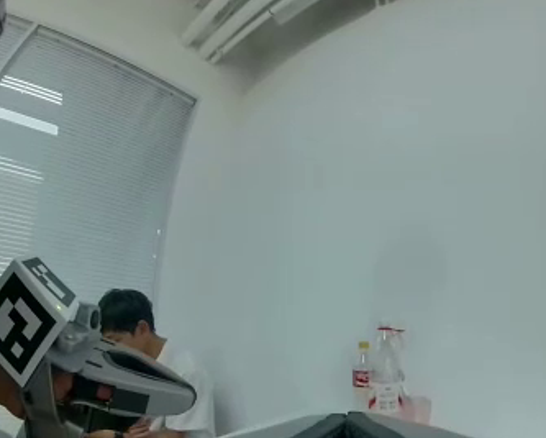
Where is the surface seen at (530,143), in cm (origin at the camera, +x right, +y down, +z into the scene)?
(63.2, -25.7, 44.2)

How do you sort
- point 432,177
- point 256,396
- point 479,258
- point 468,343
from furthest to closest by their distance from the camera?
point 256,396, point 432,177, point 479,258, point 468,343

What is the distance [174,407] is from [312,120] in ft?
3.734

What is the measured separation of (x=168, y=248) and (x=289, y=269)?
747 mm

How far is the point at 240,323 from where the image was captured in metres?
1.034

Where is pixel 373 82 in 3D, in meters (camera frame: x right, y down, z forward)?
(0.360, -0.567, 0.937)

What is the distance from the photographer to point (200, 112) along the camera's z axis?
1.665 m

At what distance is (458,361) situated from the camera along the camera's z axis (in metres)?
0.400

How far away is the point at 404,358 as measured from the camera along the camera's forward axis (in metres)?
0.499

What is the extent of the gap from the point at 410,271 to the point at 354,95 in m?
0.763

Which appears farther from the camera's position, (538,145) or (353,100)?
(353,100)

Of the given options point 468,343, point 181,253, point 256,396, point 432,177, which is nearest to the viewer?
point 468,343

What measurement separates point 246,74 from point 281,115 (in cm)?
88.7

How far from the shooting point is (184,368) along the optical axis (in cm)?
78.1

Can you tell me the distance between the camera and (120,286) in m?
1.182

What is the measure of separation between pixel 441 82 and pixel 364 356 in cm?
92.6

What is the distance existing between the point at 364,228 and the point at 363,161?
0.249 metres

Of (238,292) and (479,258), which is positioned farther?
(238,292)

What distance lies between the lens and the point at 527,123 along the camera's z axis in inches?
18.17

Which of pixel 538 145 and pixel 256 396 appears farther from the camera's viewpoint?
pixel 256 396

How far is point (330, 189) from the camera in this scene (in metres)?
0.892

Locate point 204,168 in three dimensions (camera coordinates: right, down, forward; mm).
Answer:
(-409, -305, 1572)

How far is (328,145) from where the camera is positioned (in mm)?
981
